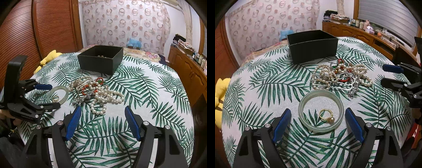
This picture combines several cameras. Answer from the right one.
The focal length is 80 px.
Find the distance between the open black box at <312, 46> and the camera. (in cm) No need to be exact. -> 17 cm
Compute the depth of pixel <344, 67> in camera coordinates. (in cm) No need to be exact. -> 18 cm
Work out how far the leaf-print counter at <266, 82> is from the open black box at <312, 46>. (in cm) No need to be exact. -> 14 cm
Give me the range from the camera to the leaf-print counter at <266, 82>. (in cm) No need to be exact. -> 16 cm
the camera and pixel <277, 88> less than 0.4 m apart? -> Yep
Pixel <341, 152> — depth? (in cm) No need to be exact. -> 8 cm
